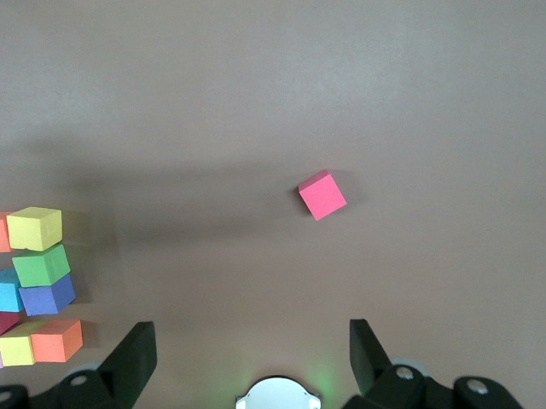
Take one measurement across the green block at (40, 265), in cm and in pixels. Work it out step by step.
Physical size ≈ 6.4 cm
Opposite edges: (38, 252), (45, 285)
Apparent size = sqrt((45 - 38)^2 + (285 - 252)^2) = 34 px
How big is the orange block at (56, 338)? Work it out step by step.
Physical size ≈ 8.1 cm
Opposite edges: (56, 319), (56, 361)
Apparent size = 361 - 319 = 42 px
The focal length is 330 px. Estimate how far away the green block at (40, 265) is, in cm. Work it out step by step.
Distance from the camera = focal length * physical size / apparent size = 330 * 6.4 / 34 = 62.1 cm
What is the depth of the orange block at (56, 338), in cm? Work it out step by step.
Distance from the camera = focal length * physical size / apparent size = 330 * 8.1 / 42 = 63.6 cm
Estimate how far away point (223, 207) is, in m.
0.623
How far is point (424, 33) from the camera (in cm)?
53.3
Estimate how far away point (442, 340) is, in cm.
68.3
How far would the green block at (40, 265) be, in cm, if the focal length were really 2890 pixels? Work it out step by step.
Distance from the camera = focal length * physical size / apparent size = 2890 * 6.4 / 34 = 544.0 cm
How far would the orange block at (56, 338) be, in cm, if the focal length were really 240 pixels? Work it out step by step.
Distance from the camera = focal length * physical size / apparent size = 240 * 8.1 / 42 = 46.3 cm
